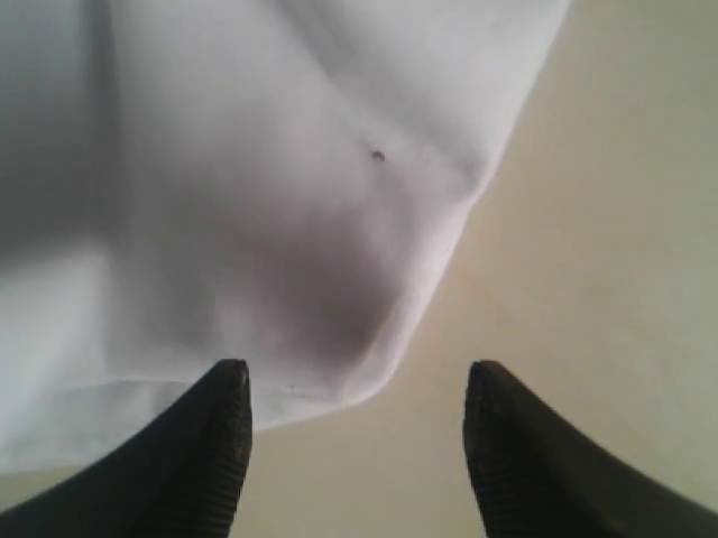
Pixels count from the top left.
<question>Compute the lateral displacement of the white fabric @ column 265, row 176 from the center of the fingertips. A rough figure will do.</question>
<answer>Left: 1 in</answer>
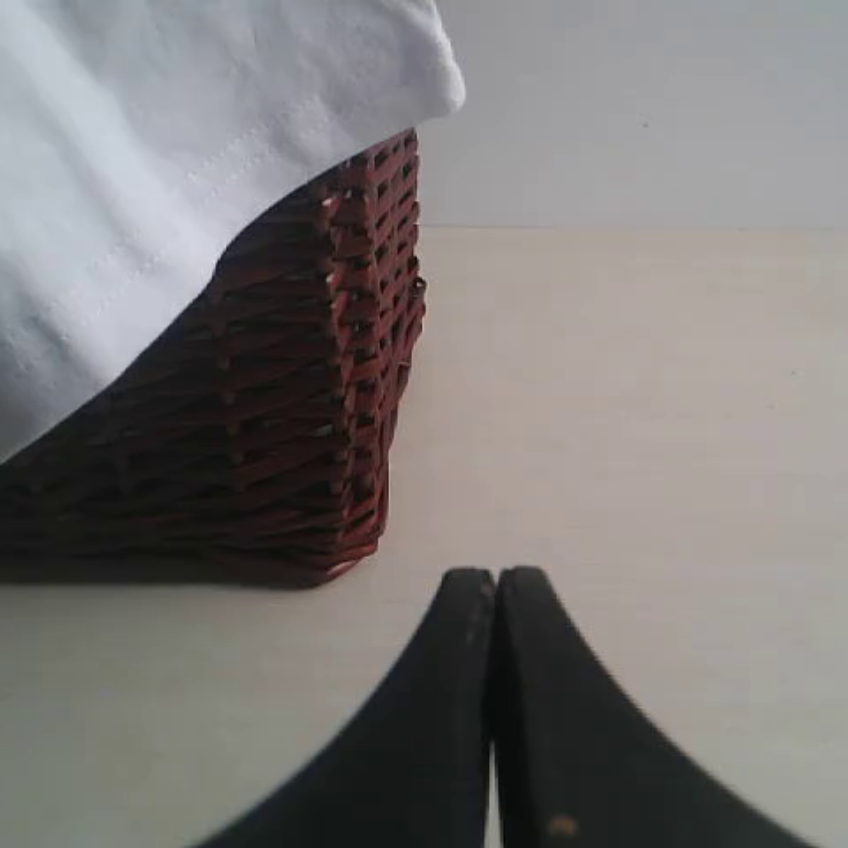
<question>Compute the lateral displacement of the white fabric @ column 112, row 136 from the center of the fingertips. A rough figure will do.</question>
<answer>Left: 3 in</answer>
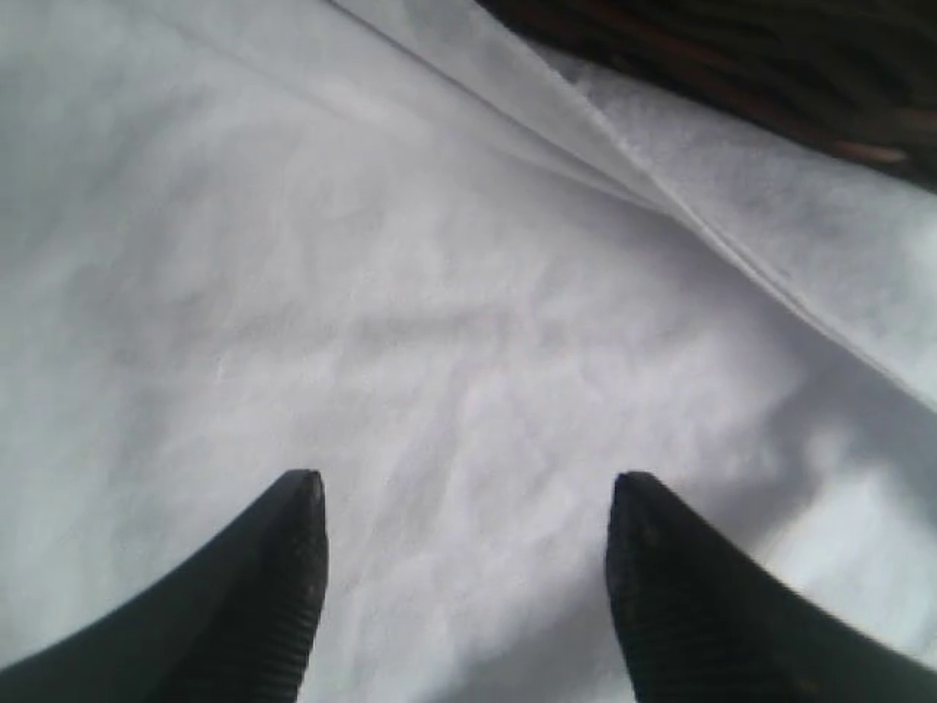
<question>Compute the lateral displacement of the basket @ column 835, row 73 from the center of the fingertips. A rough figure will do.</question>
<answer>Right: 3 in</answer>
